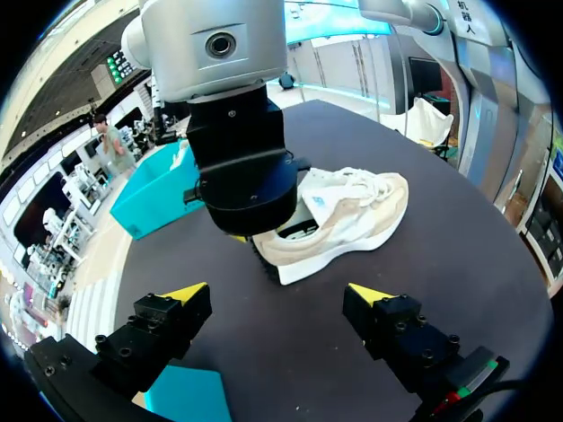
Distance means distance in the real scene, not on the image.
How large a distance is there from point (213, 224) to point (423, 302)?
1.470 feet

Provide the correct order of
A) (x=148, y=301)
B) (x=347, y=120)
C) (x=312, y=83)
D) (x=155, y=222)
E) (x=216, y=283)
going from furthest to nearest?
(x=312, y=83), (x=347, y=120), (x=155, y=222), (x=216, y=283), (x=148, y=301)

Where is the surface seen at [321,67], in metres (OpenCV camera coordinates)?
(1.066, -3.729, 3.836)

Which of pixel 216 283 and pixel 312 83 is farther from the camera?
pixel 312 83

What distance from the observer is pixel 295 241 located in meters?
0.231

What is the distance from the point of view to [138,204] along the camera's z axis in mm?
416

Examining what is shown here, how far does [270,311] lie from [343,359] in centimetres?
13.0

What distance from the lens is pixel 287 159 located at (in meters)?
0.133

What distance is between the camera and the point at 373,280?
245 millimetres

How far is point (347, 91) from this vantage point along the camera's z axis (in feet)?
11.699

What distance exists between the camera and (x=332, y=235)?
23.5 cm

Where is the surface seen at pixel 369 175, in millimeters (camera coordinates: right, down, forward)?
(138, -56, 273)

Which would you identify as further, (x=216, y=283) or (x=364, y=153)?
(x=364, y=153)

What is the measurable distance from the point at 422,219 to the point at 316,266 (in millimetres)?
222

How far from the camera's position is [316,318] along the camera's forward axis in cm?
23.1

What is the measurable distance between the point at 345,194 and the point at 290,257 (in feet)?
0.364

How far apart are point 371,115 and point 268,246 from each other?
3125 mm

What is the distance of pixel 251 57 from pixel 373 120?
2.286 ft

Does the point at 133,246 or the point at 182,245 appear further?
the point at 133,246

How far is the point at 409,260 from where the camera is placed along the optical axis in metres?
0.244

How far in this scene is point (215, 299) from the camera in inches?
11.40

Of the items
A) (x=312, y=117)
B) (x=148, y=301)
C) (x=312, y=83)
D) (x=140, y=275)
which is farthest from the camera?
(x=312, y=83)

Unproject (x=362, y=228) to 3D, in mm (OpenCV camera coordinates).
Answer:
(114, 24, 251)
